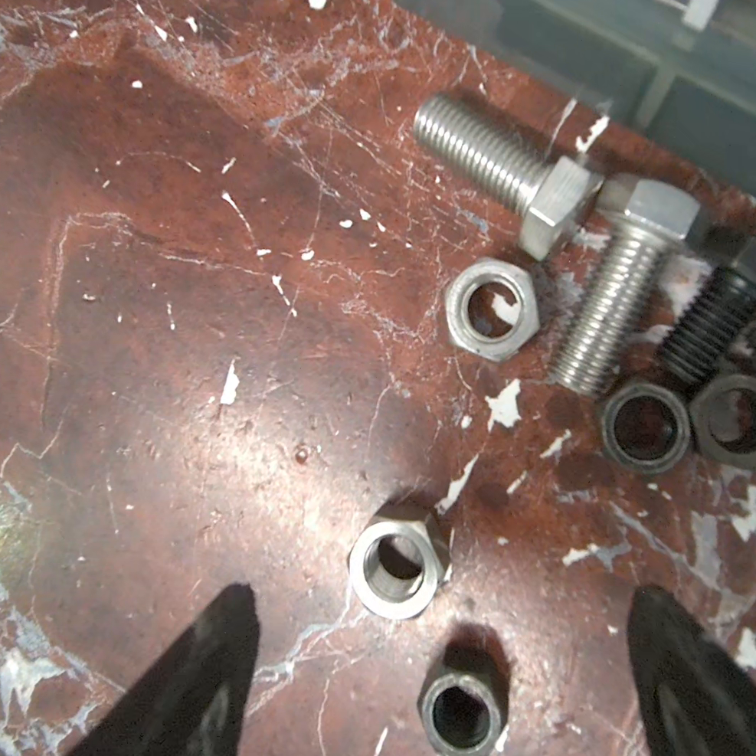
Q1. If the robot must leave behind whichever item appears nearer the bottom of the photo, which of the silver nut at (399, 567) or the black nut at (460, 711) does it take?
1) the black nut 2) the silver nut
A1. 2

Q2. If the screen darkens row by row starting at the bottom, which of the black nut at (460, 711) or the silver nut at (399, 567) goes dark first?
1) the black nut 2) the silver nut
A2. 1

